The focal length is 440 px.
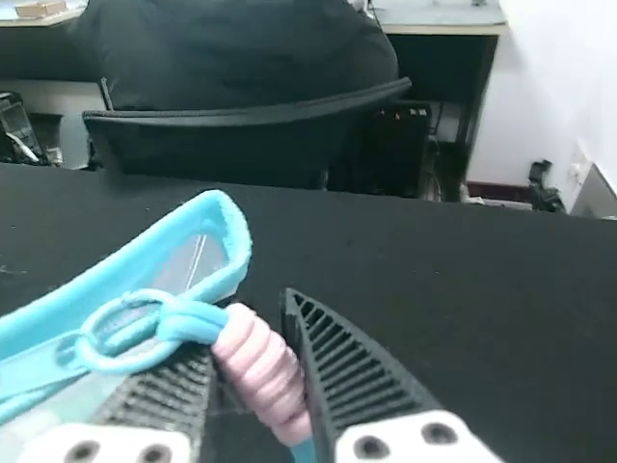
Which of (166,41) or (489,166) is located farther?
(489,166)

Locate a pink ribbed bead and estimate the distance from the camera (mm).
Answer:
(262, 366), 108 mm

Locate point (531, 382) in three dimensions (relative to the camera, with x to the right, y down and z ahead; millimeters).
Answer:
(143, 98, 275)

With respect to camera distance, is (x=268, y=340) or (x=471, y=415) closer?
(x=268, y=340)

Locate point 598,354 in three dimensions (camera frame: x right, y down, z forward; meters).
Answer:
(0.193, 0.084, 0.286)

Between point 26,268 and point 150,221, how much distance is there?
11.4 cm

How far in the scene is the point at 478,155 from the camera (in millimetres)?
1264

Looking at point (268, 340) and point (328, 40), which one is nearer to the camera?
point (268, 340)

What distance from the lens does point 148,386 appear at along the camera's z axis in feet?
0.294

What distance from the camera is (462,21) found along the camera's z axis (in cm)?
101.4

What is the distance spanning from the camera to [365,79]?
0.595 metres

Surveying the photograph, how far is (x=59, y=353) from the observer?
0.379 feet

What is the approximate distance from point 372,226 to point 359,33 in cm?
30.3

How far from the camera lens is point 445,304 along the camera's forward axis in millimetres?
328

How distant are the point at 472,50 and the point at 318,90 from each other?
73.6 cm

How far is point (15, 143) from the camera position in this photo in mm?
1855

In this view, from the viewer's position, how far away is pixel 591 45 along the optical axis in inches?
36.73

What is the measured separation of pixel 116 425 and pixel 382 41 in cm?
61.6
